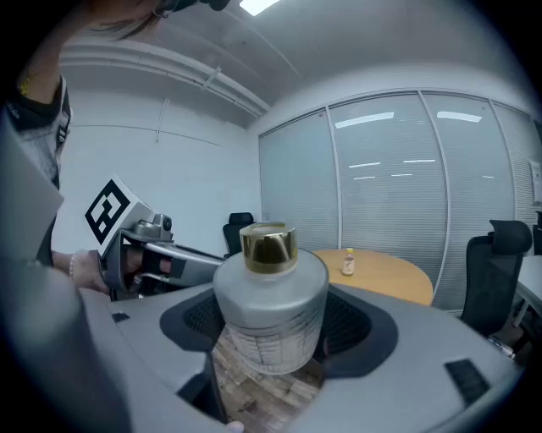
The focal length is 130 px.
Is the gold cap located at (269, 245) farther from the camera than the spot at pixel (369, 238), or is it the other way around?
the spot at pixel (369, 238)
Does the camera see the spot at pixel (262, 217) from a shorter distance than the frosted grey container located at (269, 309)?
no
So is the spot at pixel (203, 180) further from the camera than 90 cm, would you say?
yes
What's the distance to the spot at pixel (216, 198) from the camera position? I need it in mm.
approx. 1632 mm
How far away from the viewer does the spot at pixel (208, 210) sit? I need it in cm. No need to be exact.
approx. 156 cm
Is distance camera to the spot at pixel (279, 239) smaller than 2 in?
no
